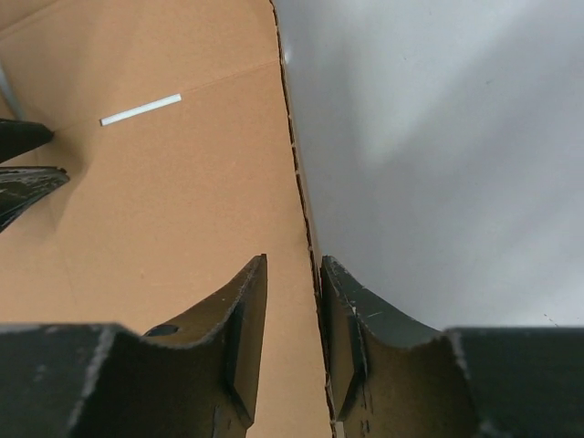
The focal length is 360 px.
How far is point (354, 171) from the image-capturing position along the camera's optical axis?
0.549ft

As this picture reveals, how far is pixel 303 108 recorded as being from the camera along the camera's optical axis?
6.70 inches

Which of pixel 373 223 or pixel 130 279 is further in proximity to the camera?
pixel 130 279

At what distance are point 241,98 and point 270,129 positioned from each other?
0.02m

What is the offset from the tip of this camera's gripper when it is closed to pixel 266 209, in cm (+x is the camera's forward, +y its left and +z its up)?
(3.5, 1.4, 2.3)

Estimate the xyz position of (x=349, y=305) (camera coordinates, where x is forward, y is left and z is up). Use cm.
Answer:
(9.1, -1.3, -2.1)

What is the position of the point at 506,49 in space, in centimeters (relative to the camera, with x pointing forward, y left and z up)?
(14.0, -8.4, 6.8)

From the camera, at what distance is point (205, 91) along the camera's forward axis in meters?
0.18

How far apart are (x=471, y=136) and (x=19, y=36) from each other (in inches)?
10.53

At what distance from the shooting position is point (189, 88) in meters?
0.19

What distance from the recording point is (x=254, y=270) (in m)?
0.12

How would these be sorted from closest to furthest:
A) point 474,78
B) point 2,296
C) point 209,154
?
point 474,78, point 209,154, point 2,296

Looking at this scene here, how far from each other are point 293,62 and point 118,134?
11.3cm

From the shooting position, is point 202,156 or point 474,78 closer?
point 474,78

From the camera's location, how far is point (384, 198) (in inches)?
6.50

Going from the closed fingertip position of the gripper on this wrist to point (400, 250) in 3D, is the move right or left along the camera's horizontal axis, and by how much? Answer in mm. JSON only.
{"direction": "right", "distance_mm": 50}

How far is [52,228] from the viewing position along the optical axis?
23.9 centimetres

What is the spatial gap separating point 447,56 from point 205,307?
5.40 inches

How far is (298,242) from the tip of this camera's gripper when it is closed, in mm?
33

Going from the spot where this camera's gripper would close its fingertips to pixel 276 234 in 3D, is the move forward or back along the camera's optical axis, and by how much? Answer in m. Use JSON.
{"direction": "forward", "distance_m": 0.035}

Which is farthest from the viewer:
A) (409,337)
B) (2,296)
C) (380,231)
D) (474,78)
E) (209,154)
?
(2,296)

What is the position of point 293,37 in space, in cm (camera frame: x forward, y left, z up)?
(16.6, 0.1, 8.6)

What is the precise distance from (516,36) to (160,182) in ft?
0.60

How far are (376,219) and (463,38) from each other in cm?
8.3

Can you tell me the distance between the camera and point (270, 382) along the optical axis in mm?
201

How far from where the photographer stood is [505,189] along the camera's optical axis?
0.486ft

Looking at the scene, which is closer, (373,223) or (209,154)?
(373,223)
